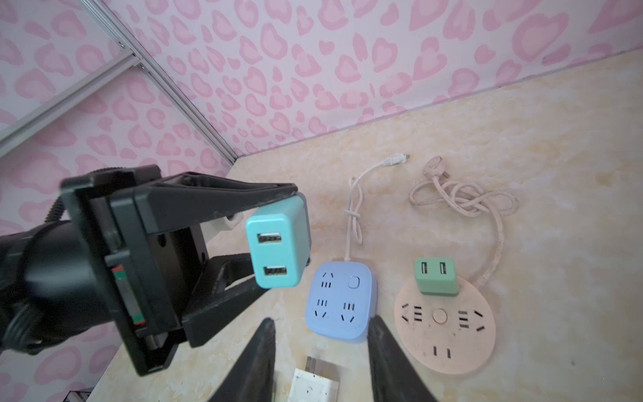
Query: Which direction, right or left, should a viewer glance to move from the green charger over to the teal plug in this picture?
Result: left
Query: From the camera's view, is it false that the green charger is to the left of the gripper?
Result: yes
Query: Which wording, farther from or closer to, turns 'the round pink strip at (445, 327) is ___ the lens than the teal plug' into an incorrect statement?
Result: closer to
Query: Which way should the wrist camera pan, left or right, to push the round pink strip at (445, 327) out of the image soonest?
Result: left
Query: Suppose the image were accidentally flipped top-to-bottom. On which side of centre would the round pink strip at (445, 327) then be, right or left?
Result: right
